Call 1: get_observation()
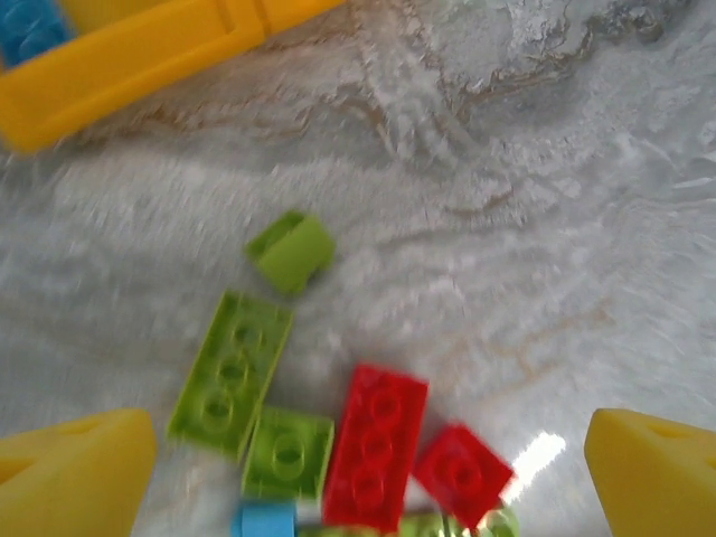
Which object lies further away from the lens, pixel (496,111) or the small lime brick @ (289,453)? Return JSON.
{"value": "pixel (496,111)"}
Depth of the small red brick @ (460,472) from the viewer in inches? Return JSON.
{"value_in": 7.3}
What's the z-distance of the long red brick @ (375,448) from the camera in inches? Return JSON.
{"value_in": 7.2}
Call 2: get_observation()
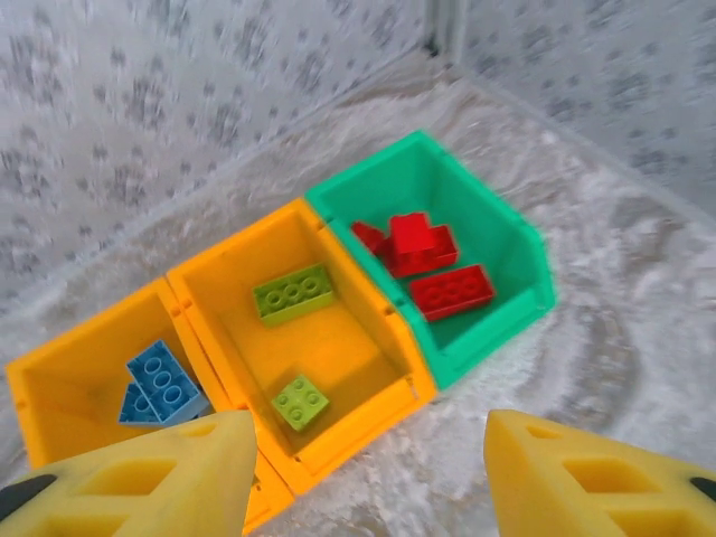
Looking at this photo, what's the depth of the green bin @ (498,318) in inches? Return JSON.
{"value_in": 12.9}
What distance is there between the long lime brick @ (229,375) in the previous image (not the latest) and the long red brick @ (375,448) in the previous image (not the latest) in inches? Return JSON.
{"value_in": 2.7}
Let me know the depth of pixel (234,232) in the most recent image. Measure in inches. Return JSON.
{"value_in": 17.2}
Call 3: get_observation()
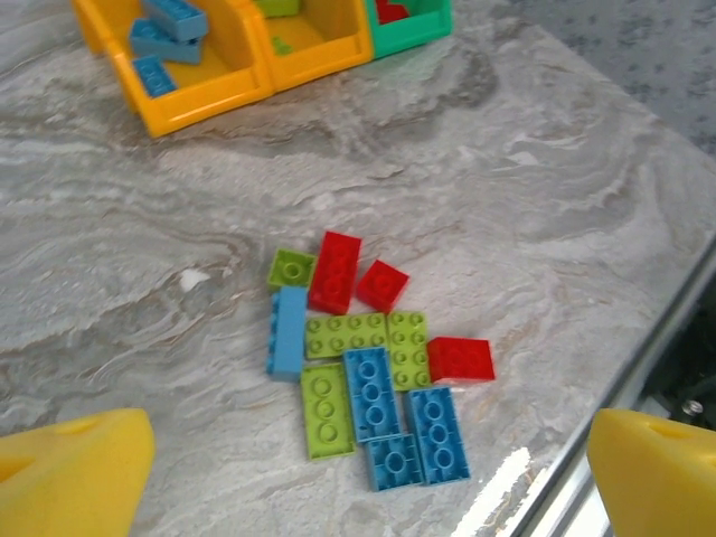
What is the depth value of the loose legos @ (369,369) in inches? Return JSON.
{"value_in": 12.7}
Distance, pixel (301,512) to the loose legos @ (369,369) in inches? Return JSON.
{"value_in": 4.1}
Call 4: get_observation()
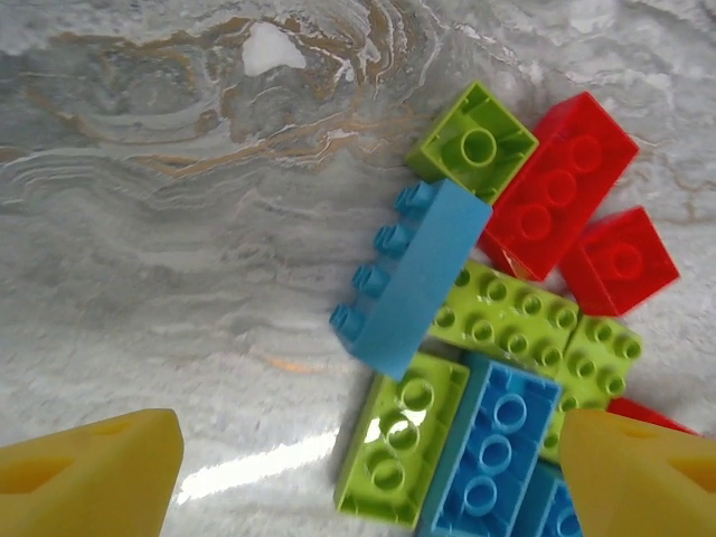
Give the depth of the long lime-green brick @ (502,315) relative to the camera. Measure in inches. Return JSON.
{"value_in": 6.7}
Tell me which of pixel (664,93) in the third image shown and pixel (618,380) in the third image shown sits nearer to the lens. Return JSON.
{"value": "pixel (618,380) in the third image shown"}
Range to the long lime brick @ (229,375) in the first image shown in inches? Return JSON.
{"value_in": 7.1}
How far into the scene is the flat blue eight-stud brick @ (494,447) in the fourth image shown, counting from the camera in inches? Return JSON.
{"value_in": 6.4}
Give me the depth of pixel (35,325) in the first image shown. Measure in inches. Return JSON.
{"value_in": 7.7}
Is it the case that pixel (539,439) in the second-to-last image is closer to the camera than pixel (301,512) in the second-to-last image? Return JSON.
{"value": false}
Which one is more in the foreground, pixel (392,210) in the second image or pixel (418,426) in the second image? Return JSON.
{"value": "pixel (418,426) in the second image"}
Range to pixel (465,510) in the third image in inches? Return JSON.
{"value_in": 12.1}
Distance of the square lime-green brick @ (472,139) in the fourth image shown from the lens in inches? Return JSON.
{"value_in": 6.0}
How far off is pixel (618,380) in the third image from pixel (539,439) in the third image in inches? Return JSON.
{"value_in": 3.9}
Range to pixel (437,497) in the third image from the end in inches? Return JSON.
{"value_in": 12.3}
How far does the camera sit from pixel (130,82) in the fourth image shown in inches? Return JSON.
{"value_in": 5.7}
